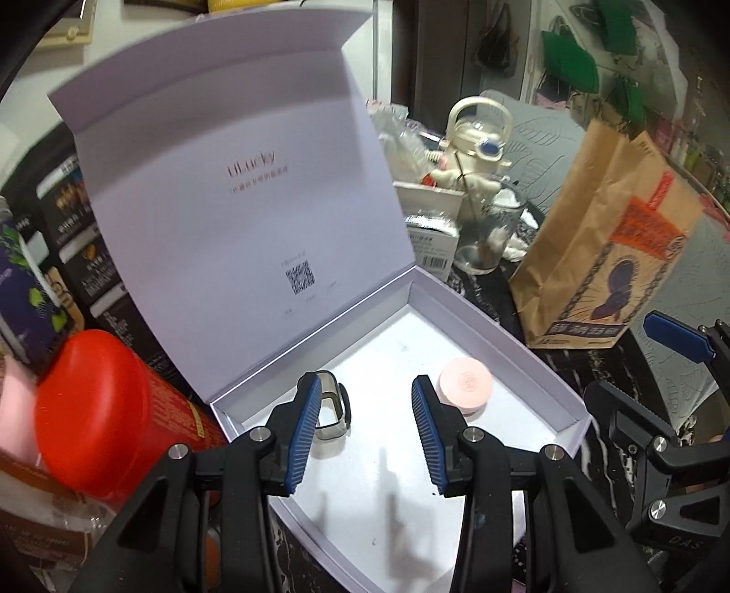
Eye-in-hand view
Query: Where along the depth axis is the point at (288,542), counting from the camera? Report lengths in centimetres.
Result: ~16.0 cm
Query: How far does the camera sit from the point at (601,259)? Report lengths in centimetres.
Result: ~16.8 cm
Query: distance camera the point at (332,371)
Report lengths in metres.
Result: ~0.255 m
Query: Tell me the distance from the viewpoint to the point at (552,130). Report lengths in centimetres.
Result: ~44.0 cm
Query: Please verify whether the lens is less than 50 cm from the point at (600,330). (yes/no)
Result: yes
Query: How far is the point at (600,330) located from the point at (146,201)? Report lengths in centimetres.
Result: ~43.1 cm
